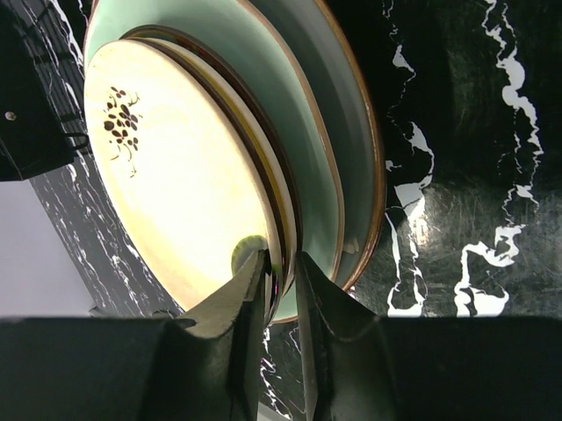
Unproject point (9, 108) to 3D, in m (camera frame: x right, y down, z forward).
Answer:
(-0.252, -0.097, 0.312)

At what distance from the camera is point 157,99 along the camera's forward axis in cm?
15.4

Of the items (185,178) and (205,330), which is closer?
(205,330)

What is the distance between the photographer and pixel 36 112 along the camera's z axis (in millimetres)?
330

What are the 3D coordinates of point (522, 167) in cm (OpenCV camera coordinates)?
(9.0, -1.8, 13.0)

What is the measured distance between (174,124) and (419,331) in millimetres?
152

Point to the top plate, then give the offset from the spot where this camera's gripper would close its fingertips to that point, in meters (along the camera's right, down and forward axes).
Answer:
(176,167), offset (-0.055, -0.044, 0.029)

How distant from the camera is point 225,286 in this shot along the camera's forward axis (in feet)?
0.34

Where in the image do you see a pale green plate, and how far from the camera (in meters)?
[329,140], 0.127 meters

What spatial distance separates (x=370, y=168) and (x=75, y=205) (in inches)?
19.68

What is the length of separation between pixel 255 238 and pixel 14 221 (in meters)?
0.71

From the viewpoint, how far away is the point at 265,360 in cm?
33.3

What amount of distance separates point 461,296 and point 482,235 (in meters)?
0.04

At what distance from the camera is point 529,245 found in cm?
13.9

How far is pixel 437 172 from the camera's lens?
0.15m

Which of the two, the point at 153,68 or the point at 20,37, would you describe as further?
the point at 20,37

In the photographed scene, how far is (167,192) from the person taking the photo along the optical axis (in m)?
0.20

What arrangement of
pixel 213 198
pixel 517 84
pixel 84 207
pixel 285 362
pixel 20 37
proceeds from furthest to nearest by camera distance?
1. pixel 84 207
2. pixel 20 37
3. pixel 285 362
4. pixel 213 198
5. pixel 517 84

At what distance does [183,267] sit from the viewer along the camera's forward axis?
0.704 feet
